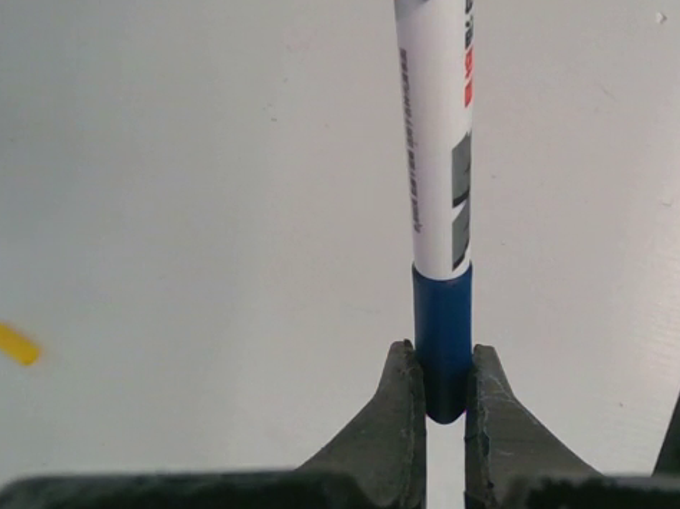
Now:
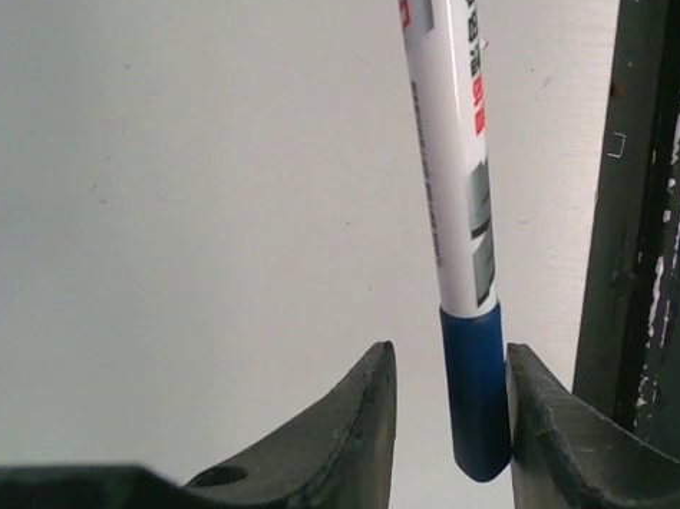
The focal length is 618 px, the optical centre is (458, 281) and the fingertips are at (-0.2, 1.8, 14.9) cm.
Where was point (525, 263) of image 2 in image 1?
[661, 246]
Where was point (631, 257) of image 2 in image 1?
out of view
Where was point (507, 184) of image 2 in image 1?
[658, 163]
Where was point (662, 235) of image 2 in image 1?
out of view
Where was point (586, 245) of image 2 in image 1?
out of view
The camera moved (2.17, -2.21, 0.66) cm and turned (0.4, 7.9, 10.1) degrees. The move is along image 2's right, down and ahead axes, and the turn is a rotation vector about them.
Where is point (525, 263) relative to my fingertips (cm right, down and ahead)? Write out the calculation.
In image 1: (661, 246)
Lens distortion: small
Without the rotation = (661, 246) rotated by (-0.4, -7.9, -10.1) degrees = (562, 225)
Shift in y = 225 − 263 = -38 px
Pixels from centre = 225 − 281 = -56 px
Depth = (focal length × move down − pixels from centre × move ahead) ÷ shift = (618 × (-2.21) − (-56) × 0.66) ÷ (-38) = (-1365.78 − (-36.96)) ÷ (-38) = -1328.82 ÷ (-38) = 35.0 cm
Right of the camera = (x − centre x) × depth ÷ focal length = (525 − 458) × 35.0 ÷ 618 = 3.8 cm
Down from the camera = (y − centre y) × depth ÷ focal length = (263 − 281) × 35.0 ÷ 618 = -1.0 cm
From the fingertips = (right, down, depth) − fingertips = (3.8, -1.0, 35.0) − (-0.2, 1.8, 14.9) = (4.0, -2.8, 20.1) cm
If I closed now, would that point be between the fingertips? no
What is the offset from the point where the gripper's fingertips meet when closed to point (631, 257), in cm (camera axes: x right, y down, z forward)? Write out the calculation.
In image 1: out of view, so can't triangulate
Depth ≈ 36.0 cm
Right of the camera = (x − centre x) × depth ÷ focal length = (631 − 458) × 36.0 ÷ 618 = 10.1 cm
Down from the camera = (y − centre y) × depth ÷ focal length = (257 − 281) × 36.0 ÷ 618 = -1.4 cm
From the fingertips = (right, down, depth) − fingertips = (10.1, -1.4, 36.0) − (-0.2, 1.8, 14.9) = (10.3, -3.2, 21.1) cm
If I closed now, would that point be between the fingertips? no
